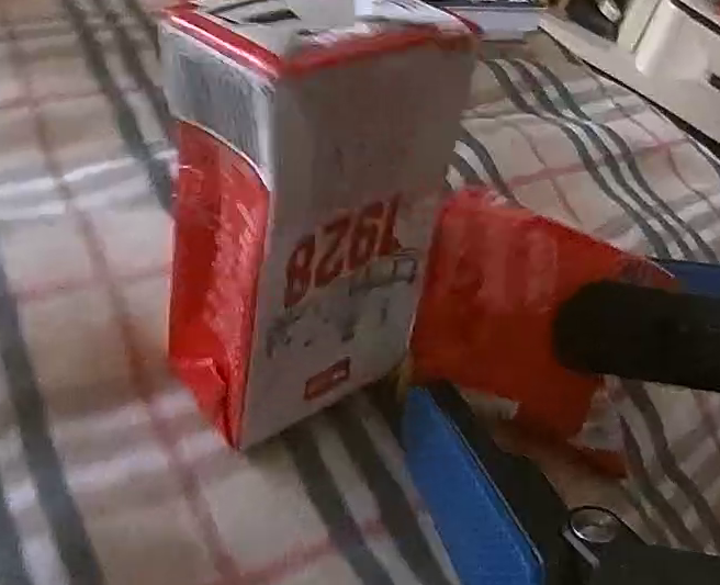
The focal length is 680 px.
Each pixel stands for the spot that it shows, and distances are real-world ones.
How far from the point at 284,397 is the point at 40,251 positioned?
0.234 ft

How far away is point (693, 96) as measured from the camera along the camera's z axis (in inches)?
51.08

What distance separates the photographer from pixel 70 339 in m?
0.14

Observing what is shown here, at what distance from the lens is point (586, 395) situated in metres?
0.14

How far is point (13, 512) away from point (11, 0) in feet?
0.64

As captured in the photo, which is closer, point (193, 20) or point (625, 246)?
point (193, 20)

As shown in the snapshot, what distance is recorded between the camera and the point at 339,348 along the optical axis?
0.456 feet

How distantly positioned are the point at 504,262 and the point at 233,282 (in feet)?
0.19

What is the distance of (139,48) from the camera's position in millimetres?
218

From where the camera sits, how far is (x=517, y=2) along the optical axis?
28.5 centimetres

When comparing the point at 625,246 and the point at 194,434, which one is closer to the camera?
the point at 194,434

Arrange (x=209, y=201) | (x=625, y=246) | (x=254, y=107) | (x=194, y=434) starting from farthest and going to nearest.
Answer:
1. (x=625, y=246)
2. (x=194, y=434)
3. (x=209, y=201)
4. (x=254, y=107)

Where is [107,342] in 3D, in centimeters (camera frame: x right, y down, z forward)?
(-5.6, 1.2, 14.5)

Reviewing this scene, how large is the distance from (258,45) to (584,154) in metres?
0.18

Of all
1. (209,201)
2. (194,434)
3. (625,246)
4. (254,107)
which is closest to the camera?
(254,107)

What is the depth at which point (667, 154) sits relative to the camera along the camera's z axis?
0.27m

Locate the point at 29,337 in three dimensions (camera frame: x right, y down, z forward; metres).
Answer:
(-0.073, 0.011, 0.138)

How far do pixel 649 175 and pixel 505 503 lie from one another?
210mm

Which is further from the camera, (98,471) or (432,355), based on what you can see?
(432,355)

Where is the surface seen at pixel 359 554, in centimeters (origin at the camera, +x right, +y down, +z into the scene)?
(0.2, 5.5, 13.6)

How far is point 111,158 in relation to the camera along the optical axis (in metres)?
0.18

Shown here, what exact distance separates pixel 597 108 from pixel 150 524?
247 mm

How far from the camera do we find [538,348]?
0.14 metres
